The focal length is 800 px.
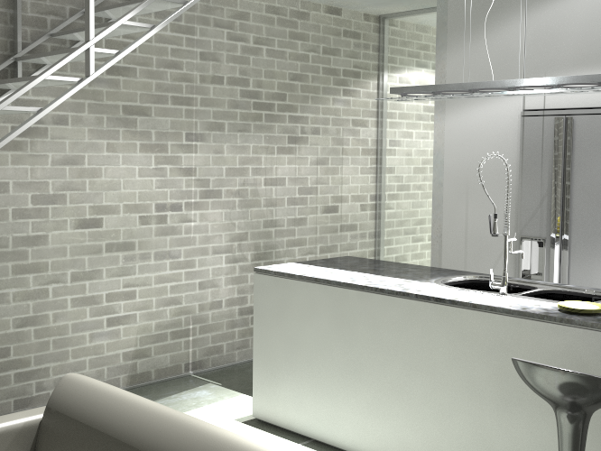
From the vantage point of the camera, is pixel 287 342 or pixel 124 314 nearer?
pixel 287 342

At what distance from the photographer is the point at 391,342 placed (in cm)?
430

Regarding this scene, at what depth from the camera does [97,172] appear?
5.44 metres

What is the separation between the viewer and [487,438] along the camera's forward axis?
3911 millimetres

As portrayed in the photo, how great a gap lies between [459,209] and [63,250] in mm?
2951

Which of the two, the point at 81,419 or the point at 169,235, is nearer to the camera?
the point at 81,419

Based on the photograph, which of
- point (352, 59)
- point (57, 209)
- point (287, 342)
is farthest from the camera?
point (352, 59)

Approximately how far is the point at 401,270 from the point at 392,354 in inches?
32.7

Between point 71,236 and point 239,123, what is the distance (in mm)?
1686

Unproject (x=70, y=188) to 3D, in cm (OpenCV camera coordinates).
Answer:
(-153, -24, 531)

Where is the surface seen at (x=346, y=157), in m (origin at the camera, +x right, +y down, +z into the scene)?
(0.42, -0.62, 7.26)

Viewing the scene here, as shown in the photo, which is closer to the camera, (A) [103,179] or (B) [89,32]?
(B) [89,32]

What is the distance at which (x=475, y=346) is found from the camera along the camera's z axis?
3932mm

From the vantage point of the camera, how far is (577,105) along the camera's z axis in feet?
18.0

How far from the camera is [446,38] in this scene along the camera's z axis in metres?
6.18

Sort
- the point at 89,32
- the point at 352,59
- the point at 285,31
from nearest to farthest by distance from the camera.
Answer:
the point at 89,32 → the point at 285,31 → the point at 352,59

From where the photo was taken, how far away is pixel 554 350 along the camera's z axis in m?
3.64

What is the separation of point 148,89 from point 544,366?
3.68m

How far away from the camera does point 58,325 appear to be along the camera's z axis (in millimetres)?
5316

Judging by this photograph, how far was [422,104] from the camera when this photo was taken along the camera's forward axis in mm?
7156

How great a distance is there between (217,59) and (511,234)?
2568 mm

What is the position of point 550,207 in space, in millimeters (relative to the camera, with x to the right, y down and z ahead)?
(1748, -124, 5612)

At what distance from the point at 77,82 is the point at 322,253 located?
3259 mm
